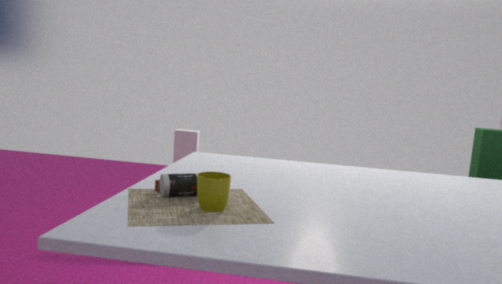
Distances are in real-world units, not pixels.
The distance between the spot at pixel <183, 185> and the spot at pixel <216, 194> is 15 centimeters.
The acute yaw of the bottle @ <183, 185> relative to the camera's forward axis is 67 deg.
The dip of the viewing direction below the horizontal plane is 8 deg.
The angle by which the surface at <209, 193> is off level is 85 deg.
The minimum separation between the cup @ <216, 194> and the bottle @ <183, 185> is 5 centimeters.
